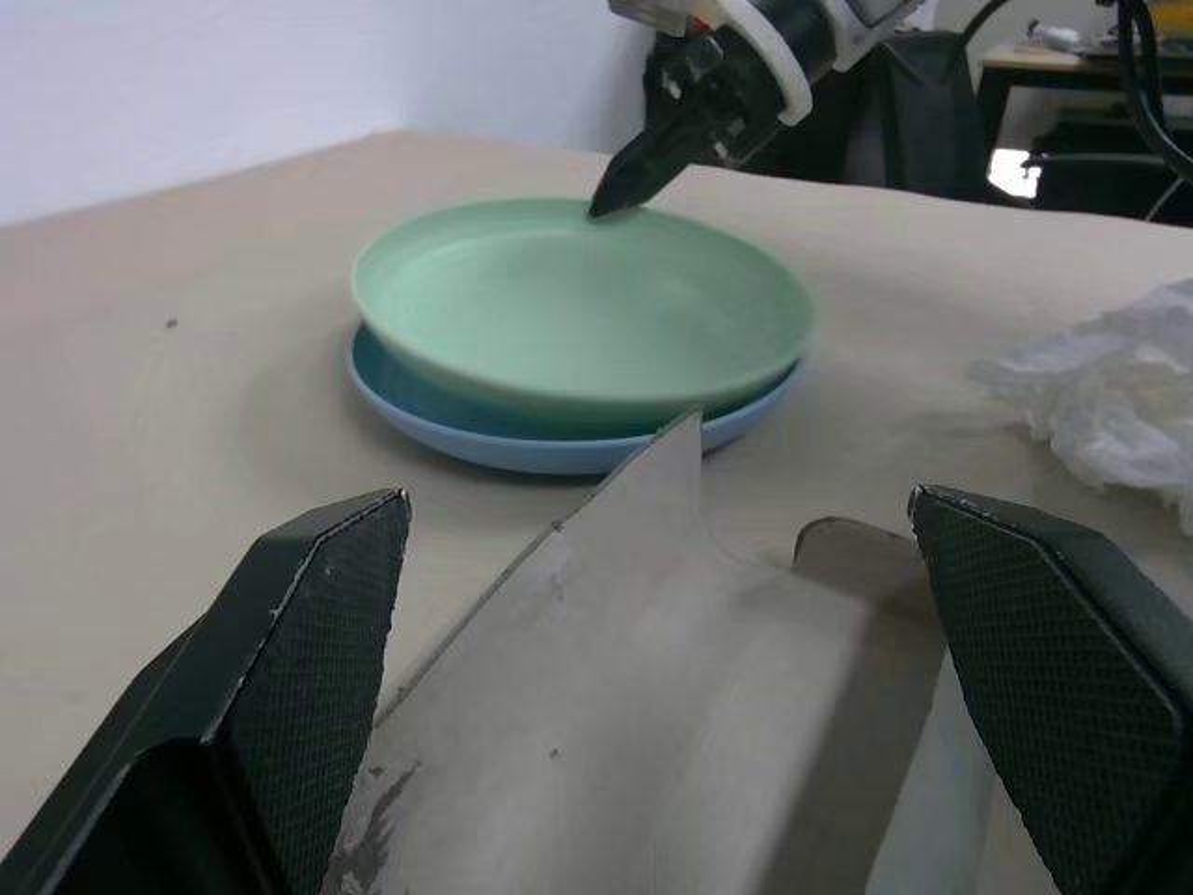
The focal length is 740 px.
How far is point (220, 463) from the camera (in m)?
0.281
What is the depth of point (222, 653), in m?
0.061
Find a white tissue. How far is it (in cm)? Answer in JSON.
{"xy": [1104, 390], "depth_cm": 25.2}
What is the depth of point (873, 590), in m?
0.217
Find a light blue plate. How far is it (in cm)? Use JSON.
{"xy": [457, 427], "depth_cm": 26.4}
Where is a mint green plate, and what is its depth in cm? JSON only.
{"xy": [498, 280], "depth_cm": 35.9}
